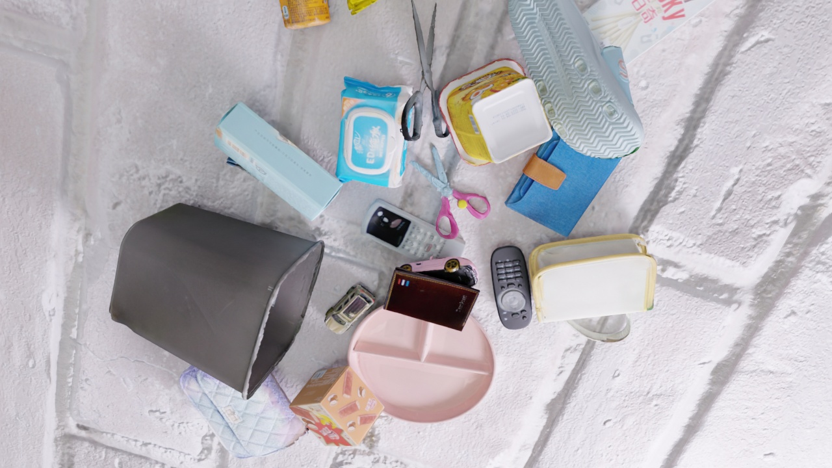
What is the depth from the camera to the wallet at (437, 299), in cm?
84.0
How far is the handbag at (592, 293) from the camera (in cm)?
84.8
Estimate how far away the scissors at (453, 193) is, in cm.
82.3
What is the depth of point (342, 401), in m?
0.88
